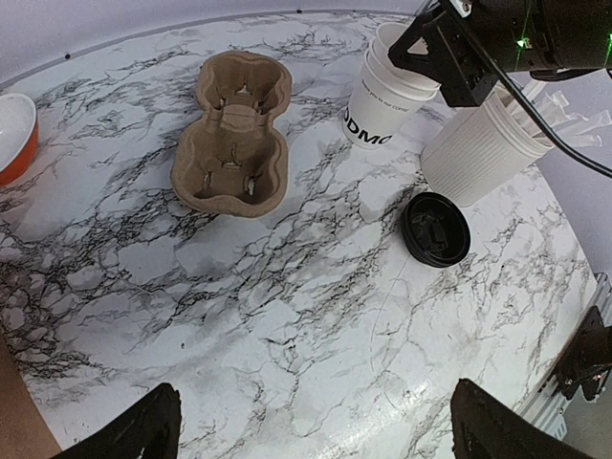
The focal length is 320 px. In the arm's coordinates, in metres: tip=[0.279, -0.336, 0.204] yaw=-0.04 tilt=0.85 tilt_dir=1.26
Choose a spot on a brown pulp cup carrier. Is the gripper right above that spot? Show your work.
Brown pulp cup carrier: pixel (230, 162)
Where the gripper would land: (252, 374)
Gap right in the image ≈ -0.034 m
Gap up in the image ≈ 0.211 m
Image right, in the arm's axes = (cos(yaw), sin(yaw)) = (cos(-0.04), sin(-0.04)) = (0.999, -0.040)
Image up, in the arm's axes = (-sin(yaw), cos(yaw)) = (0.040, 0.999)
Move = gap right * image right + gap up * image up = -0.034 * (0.999, -0.040) + 0.211 * (0.040, 0.999) = (-0.026, 0.212) m
Target = tip + move = (0.279, -0.336) + (-0.026, 0.212) = (0.253, -0.124) m
Distance to move = sqrt((-0.026)^2 + 0.212^2) = 0.214 m
Lined up (within 0.02 m)? 0.214 >= 0.02, so no
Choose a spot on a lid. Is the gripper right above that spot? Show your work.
Lid: pixel (434, 227)
Where the gripper would land: (252, 374)
Gap right in the image ≈ 0.203 m
Gap up in the image ≈ 0.158 m
Image right, in the arm's axes = (cos(yaw), sin(yaw)) = (cos(-0.04), sin(-0.04)) = (0.999, -0.040)
Image up, in the arm's axes = (-sin(yaw), cos(yaw)) = (0.040, 0.999)
Move = gap right * image right + gap up * image up = 0.203 * (0.999, -0.040) + 0.158 * (0.040, 0.999) = (0.209, 0.150) m
Target = tip + move = (0.279, -0.336) + (0.209, 0.150) = (0.488, -0.186) m
Distance to move = sqrt(0.209^2 + 0.150^2) = 0.257 m
Lined up (within 0.02 m)? 0.257 >= 0.02, so no
